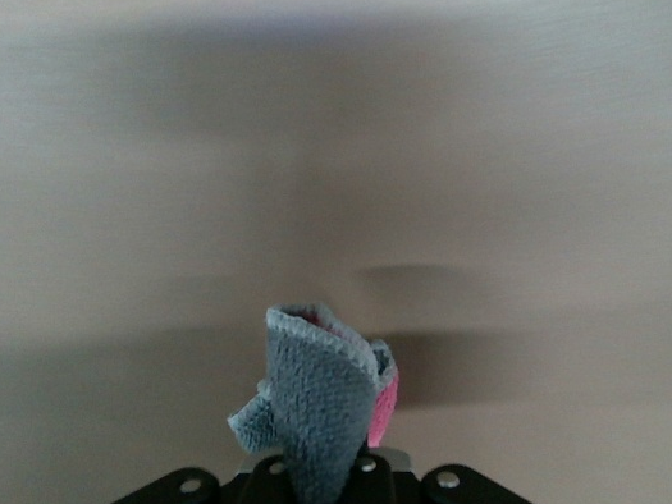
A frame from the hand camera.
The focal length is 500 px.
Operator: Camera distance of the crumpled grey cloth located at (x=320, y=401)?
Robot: 0.111m
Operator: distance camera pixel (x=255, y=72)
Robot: 0.139m
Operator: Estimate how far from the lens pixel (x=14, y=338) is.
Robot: 0.183m
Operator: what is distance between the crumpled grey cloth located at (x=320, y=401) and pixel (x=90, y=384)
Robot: 0.116m
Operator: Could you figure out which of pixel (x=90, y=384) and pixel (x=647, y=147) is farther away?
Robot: Pixel (x=90, y=384)
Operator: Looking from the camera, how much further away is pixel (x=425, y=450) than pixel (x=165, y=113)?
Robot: 0.036m
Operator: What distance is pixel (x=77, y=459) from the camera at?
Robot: 0.202m
